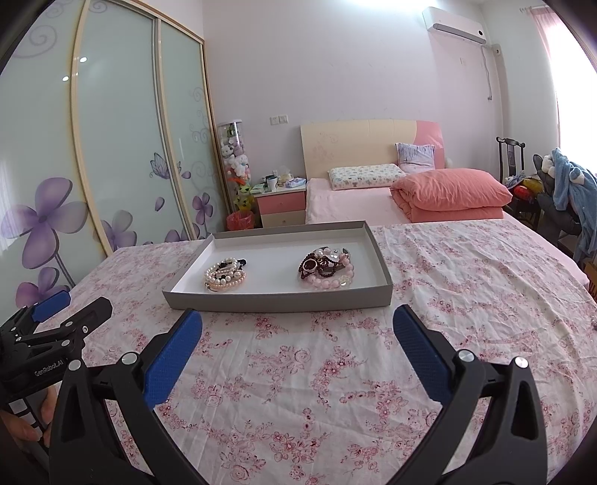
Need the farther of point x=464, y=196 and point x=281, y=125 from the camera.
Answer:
point x=281, y=125
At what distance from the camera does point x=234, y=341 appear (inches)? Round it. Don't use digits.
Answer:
ten inches
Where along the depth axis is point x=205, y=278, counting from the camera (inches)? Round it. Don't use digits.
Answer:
fifteen inches
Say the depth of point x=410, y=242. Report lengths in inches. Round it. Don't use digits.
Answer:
sixteen inches
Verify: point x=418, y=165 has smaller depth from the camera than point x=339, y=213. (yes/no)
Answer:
no
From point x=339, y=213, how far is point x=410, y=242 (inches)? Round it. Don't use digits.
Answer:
forty inches
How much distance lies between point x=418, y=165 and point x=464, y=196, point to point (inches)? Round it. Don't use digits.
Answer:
forty-two inches
